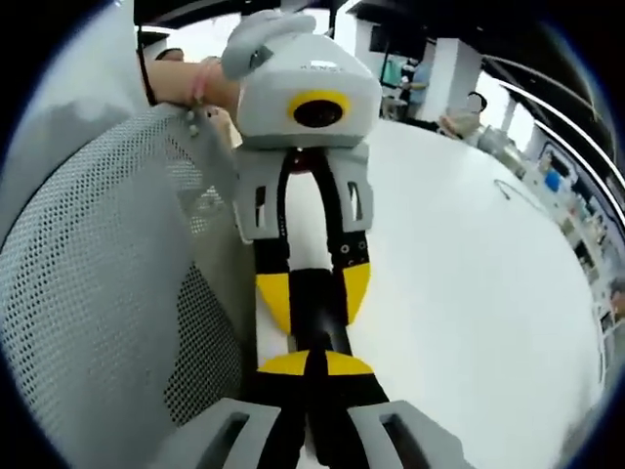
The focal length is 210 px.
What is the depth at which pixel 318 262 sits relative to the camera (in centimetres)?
19.0

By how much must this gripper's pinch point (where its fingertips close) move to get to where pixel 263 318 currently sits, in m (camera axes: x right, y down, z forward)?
(-0.050, -0.005, 0.022)

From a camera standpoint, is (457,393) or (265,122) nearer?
(265,122)

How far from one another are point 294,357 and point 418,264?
16.3cm

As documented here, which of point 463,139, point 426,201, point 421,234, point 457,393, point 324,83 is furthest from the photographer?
point 463,139

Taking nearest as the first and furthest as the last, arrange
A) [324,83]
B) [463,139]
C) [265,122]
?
1. [324,83]
2. [265,122]
3. [463,139]

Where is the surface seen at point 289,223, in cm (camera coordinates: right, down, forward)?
(-2.5, -3.1, 22.0)

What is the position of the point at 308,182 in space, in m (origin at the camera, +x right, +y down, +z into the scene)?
(-0.007, -0.097, 0.276)

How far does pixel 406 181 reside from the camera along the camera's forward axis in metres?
0.31

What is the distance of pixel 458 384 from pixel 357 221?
164mm

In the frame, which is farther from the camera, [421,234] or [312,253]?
[421,234]

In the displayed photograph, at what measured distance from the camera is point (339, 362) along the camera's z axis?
88 mm

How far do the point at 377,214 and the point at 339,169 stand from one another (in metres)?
0.13

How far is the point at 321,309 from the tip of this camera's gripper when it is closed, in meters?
0.02

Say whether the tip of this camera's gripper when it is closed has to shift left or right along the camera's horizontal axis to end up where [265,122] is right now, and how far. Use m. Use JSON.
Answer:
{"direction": "left", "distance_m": 0.034}

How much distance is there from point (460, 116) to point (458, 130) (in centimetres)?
17.3

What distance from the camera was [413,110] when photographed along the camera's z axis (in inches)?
72.20

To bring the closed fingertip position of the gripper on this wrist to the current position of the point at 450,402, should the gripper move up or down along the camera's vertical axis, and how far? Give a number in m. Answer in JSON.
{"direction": "down", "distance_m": 0.068}

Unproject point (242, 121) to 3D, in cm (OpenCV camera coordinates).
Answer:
(-3.4, -6.3, 8.2)

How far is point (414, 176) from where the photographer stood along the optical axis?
1.080 feet

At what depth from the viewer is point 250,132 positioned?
9.0 cm

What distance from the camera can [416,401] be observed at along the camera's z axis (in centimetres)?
11.2

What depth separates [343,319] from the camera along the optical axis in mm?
140

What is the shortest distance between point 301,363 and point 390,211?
0.22 m

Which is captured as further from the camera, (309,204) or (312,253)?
(309,204)

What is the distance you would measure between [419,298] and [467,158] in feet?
2.14

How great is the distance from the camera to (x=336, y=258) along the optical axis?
0.449ft
